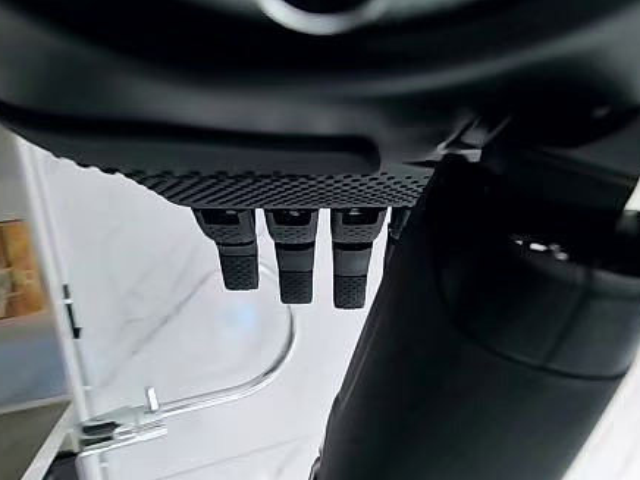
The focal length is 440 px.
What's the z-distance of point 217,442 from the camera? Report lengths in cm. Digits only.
68.1
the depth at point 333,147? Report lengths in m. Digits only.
0.066
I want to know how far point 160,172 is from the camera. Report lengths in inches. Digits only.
3.1
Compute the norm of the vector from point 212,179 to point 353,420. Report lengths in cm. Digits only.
5.1
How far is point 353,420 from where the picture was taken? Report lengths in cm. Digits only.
7.6
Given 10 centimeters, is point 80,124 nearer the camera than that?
yes
